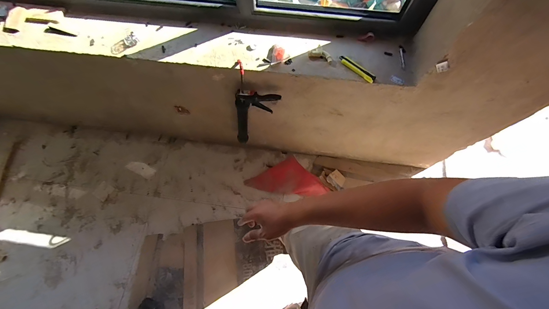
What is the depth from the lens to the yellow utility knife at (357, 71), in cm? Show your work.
Edge pixels: (339, 57), (374, 81)
Actual size across the line of sight ≈ 16.0 cm
Size in pixels = √((374 - 339)² + (81 - 57)²) = 42 px
Focal length ≈ 240 px
Distance = focal length · actual size / size in pixels = 240 · 16.0 / 42 = 91.4 cm
